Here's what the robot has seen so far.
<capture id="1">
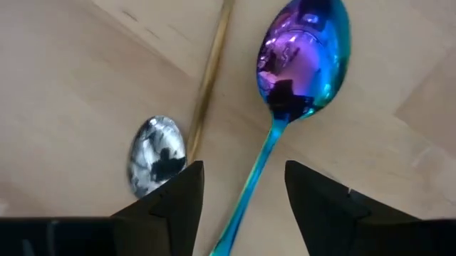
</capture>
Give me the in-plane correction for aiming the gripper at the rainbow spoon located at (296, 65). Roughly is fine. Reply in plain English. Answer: The sideways and vertical offset from the gripper's axis to the rainbow spoon located at (296, 65) is 2 cm to the right and 5 cm up.
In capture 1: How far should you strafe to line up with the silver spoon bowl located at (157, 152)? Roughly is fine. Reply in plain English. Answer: Measured left/right from the fingertips, the silver spoon bowl located at (157, 152) sits 5 cm to the left.
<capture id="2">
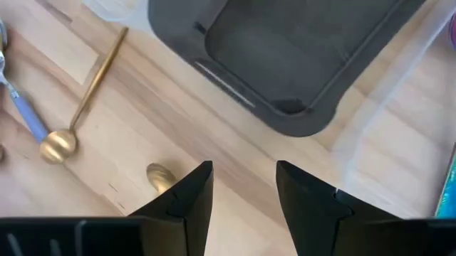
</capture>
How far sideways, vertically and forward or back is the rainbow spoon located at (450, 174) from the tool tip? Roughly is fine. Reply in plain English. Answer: Seen from the gripper's frame, the fingertips reach the rainbow spoon located at (450, 174) by moving 18 cm to the right, 5 cm down and 7 cm forward.
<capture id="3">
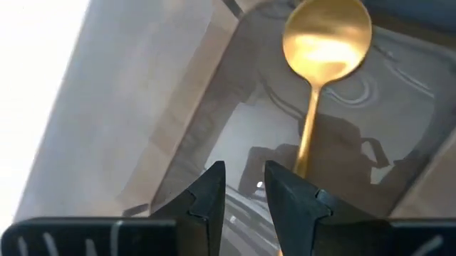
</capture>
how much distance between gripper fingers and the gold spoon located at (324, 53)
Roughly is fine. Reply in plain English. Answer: The separation between the fingertips and the gold spoon located at (324, 53) measures 7 cm.
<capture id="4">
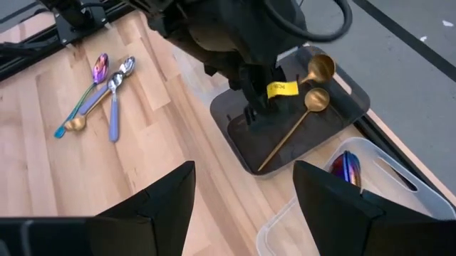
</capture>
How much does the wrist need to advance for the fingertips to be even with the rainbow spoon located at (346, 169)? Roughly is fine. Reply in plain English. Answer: In the gripper's forward direction, the gap from the tips to the rainbow spoon located at (346, 169) measures 18 cm.
